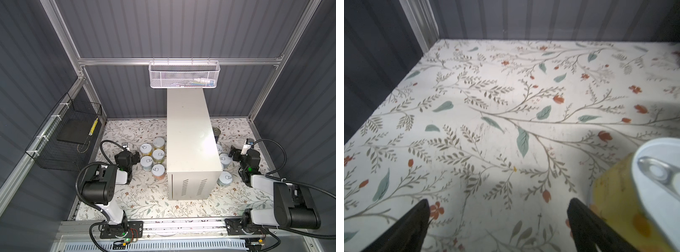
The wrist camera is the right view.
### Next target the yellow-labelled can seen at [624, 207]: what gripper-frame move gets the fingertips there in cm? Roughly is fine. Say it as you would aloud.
eight centimetres to the right, then one centimetre up, then zero centimetres back

